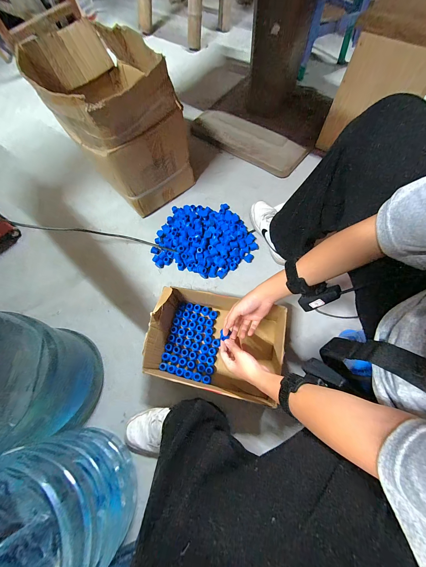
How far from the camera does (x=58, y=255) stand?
0.755m

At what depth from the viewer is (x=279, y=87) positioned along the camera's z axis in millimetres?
951

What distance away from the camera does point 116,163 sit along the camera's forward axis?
592mm

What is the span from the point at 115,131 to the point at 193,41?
109.8 centimetres

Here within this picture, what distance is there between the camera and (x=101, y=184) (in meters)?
0.806

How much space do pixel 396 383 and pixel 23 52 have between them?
1.044m

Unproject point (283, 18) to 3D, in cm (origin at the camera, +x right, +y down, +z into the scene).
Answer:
(22.7, -85.4, 70.0)

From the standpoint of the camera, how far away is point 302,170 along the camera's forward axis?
32.00 inches

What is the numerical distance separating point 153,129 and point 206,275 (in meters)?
0.432

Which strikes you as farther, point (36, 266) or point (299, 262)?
point (36, 266)

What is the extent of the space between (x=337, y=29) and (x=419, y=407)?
1484 millimetres

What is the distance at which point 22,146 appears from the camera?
0.946m

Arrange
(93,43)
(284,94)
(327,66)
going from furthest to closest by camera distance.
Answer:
(327,66) → (284,94) → (93,43)

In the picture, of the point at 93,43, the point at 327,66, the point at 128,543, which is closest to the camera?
the point at 128,543

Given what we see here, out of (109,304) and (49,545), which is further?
(109,304)

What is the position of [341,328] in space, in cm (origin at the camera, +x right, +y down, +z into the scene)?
(35.7, 12.6, 60.7)

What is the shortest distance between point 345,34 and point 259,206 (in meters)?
1.027

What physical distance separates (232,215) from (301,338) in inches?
17.69

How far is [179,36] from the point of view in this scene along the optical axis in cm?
115.6

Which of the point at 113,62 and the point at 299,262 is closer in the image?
the point at 299,262

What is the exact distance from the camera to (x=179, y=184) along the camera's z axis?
0.790 meters

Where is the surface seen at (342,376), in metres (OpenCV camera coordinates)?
(0.186, 0.134, 0.312)

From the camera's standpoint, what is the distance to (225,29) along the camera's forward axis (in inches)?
46.55
